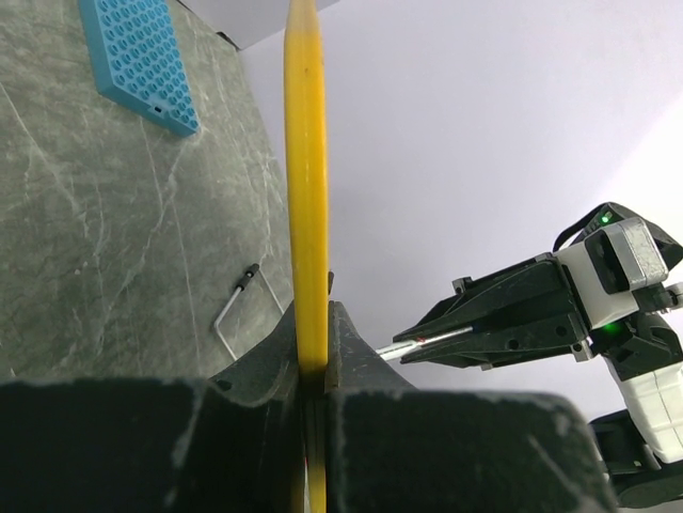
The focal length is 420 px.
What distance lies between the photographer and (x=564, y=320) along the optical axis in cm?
28.2

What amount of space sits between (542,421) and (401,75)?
2.679ft

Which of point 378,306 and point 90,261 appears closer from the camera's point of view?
point 90,261

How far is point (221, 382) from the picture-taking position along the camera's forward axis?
76mm

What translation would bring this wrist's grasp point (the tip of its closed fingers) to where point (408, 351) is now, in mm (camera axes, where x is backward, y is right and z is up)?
(-153, 55, -49)

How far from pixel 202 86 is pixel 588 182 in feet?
2.17

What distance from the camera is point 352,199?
818mm

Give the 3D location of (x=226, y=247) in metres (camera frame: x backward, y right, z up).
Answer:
(-0.509, -0.138, 0.014)

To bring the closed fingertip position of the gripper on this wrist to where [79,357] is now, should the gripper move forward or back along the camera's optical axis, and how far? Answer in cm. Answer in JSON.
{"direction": "forward", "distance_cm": 12.8}

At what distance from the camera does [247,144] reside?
0.68 meters

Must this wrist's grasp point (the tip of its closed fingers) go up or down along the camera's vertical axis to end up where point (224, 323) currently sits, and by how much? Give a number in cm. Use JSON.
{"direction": "down", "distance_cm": 5.2}

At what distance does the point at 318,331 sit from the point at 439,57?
780mm

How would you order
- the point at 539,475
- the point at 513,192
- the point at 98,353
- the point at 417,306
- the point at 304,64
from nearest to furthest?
1. the point at 539,475
2. the point at 304,64
3. the point at 98,353
4. the point at 513,192
5. the point at 417,306

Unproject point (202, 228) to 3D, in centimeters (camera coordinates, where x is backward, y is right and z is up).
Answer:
(-47.1, -15.6, 3.5)

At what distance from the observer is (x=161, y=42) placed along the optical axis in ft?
1.57

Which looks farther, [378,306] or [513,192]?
[378,306]

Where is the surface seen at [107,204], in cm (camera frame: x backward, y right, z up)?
(-34.5, -19.4, 4.5)

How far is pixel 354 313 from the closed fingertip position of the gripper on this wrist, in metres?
0.71

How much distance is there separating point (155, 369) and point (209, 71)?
48.1cm

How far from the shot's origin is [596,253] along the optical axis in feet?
0.90

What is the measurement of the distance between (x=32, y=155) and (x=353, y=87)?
60.2 centimetres

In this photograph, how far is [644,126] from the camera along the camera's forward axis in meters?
0.70

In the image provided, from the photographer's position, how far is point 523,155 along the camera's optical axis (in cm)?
74.7

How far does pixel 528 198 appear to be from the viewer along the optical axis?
757 mm

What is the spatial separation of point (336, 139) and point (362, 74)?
12.7 centimetres

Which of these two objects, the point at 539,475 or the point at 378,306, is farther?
the point at 378,306

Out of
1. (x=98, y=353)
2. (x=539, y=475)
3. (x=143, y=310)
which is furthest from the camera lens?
(x=143, y=310)
